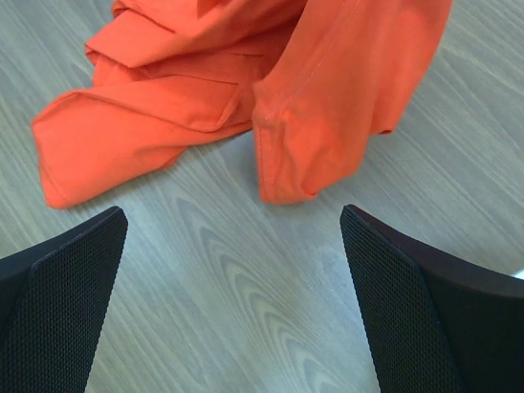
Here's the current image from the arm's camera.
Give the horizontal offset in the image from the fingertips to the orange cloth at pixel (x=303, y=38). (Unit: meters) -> Right: 0.041 m
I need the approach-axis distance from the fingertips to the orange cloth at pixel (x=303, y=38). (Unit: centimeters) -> 12.3 cm
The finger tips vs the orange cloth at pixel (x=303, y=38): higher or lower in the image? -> Lower
